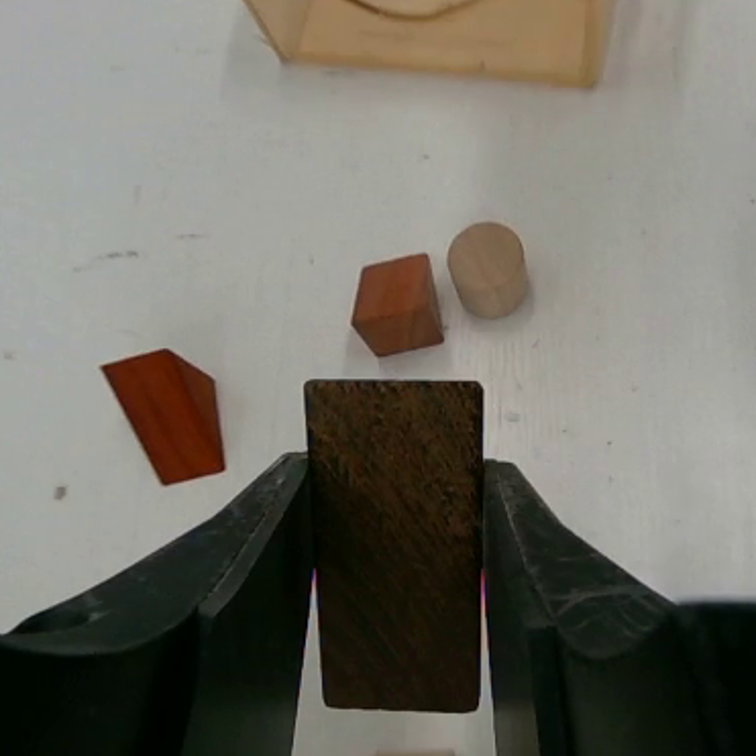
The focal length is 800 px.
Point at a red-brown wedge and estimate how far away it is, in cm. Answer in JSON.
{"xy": [166, 416], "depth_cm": 32.1}
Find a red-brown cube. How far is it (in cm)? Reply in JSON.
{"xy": [400, 304], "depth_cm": 30.1}
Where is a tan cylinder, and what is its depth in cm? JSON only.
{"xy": [488, 270], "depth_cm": 30.6}
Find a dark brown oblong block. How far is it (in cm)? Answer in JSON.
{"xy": [392, 545], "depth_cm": 14.1}
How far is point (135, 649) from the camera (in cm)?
6.1
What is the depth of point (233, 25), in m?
0.399
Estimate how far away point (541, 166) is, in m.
0.347
